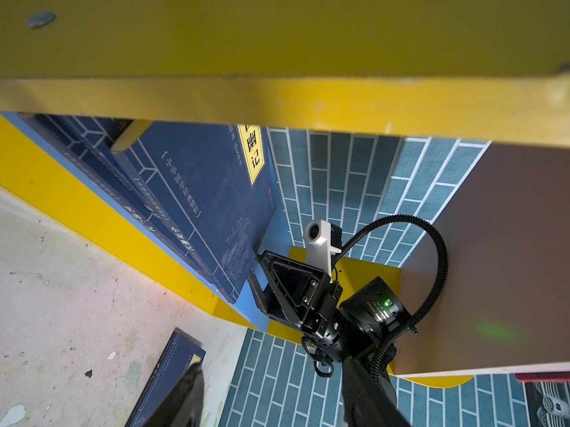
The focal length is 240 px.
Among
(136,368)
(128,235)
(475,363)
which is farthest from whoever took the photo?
(136,368)

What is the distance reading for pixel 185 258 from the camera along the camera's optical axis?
17.8cm

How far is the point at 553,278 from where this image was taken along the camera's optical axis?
0.515 ft

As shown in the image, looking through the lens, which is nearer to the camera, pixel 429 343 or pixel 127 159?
pixel 127 159

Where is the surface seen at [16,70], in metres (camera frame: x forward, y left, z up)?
(0.077, 0.088, 0.044)

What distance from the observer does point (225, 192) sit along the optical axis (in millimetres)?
180

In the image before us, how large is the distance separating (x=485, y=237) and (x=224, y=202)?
0.246m

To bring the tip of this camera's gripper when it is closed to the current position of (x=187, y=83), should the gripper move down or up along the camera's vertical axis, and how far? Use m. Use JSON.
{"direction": "up", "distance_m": 0.086}

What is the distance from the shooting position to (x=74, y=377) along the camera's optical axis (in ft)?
0.847

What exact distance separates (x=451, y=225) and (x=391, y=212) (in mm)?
275

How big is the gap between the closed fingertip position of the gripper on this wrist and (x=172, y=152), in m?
0.107

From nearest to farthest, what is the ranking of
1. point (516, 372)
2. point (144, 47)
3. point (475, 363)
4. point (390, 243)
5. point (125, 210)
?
point (144, 47)
point (125, 210)
point (516, 372)
point (475, 363)
point (390, 243)

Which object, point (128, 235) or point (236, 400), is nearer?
point (128, 235)

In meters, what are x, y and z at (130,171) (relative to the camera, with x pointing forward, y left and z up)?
(0.109, 0.072, 0.018)

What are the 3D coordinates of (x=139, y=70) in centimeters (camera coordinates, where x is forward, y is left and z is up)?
(6.4, 3.9, 3.5)

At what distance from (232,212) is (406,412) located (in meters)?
0.837

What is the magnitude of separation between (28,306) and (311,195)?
1.727 feet

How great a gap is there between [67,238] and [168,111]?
25.8 centimetres

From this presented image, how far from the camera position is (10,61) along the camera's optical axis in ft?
0.267

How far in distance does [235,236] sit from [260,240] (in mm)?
68

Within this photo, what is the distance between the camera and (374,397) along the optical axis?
75mm

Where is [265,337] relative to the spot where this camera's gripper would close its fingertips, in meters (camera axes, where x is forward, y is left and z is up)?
(0.743, 0.066, -0.362)

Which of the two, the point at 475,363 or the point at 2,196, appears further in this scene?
the point at 475,363

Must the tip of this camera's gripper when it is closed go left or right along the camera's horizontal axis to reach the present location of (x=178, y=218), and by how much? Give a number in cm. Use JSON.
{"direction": "left", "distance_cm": 5.9}

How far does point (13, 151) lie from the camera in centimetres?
18.2

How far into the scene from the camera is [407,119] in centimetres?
5.2

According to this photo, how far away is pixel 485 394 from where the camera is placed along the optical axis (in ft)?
2.243
